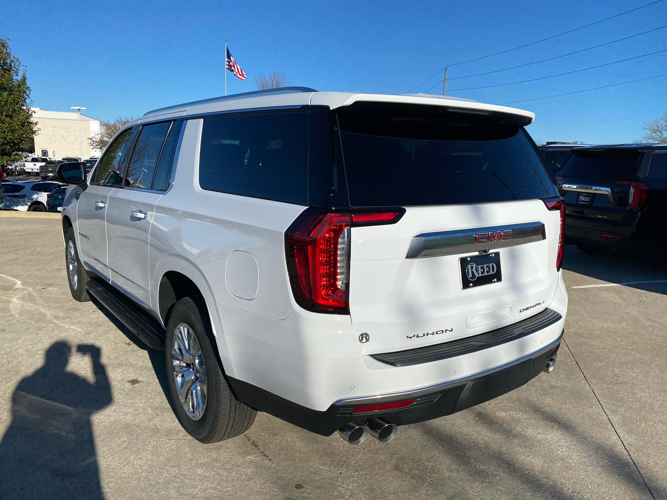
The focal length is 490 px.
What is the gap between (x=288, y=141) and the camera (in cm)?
231

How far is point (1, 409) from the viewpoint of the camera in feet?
10.3

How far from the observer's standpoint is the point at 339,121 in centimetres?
215

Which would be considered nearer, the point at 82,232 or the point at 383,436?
the point at 383,436

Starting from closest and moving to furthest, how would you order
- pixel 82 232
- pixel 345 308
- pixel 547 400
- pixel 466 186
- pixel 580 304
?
pixel 345 308
pixel 466 186
pixel 547 400
pixel 82 232
pixel 580 304

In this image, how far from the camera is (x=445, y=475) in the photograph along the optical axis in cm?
259

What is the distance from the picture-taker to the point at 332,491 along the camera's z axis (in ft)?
8.07

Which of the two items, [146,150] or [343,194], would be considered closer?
[343,194]

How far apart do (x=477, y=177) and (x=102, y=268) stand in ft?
10.9

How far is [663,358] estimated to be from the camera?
420 centimetres

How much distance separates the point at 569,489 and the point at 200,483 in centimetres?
188

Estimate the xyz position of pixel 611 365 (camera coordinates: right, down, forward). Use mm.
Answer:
(2312, 961, 4059)

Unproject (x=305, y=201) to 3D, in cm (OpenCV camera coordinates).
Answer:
(-12, -21, 209)

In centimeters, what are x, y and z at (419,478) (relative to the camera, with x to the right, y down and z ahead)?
(45, 120, 257)

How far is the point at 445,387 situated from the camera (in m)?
2.18

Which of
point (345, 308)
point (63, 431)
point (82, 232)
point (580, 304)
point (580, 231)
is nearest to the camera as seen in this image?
point (345, 308)

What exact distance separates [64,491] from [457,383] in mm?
1979

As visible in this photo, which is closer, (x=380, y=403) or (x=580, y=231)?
(x=380, y=403)

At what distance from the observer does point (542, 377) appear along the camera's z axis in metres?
3.79

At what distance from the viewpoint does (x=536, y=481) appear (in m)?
2.55

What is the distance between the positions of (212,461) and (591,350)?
342 centimetres

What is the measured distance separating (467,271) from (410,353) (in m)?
0.47

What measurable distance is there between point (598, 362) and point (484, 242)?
102 inches
